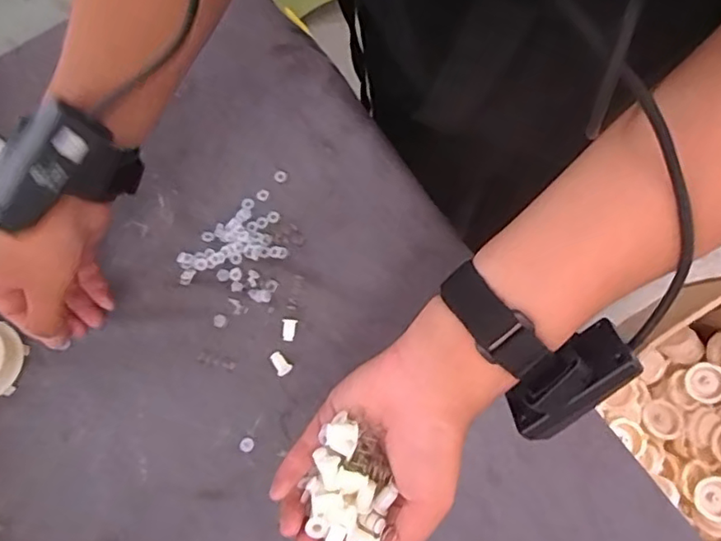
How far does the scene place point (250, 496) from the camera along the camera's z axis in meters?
0.41

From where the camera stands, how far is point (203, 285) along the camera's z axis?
455 millimetres

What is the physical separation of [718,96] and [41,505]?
1.518ft

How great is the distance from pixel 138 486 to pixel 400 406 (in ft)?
0.72

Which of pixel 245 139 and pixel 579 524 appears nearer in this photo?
pixel 579 524

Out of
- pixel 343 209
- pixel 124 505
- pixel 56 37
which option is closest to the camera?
pixel 124 505

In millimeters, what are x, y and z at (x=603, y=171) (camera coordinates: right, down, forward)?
(111, -45, 264)

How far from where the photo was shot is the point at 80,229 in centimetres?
37.1

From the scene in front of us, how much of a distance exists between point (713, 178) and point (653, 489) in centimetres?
24.4

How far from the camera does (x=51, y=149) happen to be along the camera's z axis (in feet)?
1.00

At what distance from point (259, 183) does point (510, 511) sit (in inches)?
12.02

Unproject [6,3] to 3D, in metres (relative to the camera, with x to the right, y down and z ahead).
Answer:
(-0.324, -0.245, 0.554)

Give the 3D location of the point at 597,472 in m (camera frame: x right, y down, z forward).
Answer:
(0.162, 0.137, 0.398)

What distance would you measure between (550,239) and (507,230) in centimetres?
2.9

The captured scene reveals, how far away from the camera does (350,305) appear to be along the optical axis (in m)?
0.44

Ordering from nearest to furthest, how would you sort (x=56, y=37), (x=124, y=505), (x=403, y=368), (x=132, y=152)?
(x=403, y=368) < (x=132, y=152) < (x=124, y=505) < (x=56, y=37)

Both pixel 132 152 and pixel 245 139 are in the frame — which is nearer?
pixel 132 152

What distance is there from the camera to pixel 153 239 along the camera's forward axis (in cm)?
47.1

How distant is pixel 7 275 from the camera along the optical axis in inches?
15.27

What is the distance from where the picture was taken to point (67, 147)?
1.013ft

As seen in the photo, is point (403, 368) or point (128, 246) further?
point (128, 246)

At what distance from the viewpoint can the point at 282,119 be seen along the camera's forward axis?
19.49 inches

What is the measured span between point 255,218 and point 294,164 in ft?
0.18
